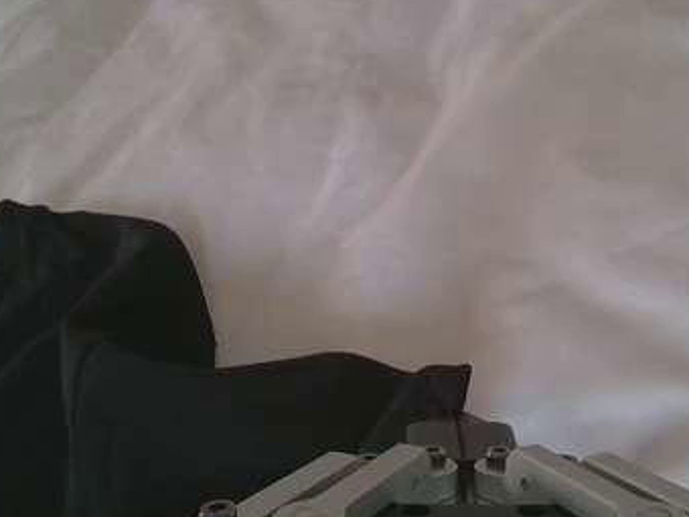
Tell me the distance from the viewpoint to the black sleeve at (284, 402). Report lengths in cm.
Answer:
28.2 cm
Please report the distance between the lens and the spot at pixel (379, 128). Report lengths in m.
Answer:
0.409 m
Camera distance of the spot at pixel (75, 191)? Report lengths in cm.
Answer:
46.0 cm
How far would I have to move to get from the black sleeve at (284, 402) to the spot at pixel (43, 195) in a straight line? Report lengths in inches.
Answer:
10.0 in
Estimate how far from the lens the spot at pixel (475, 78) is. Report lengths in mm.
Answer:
411 mm
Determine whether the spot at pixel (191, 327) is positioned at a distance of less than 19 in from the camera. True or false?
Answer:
true
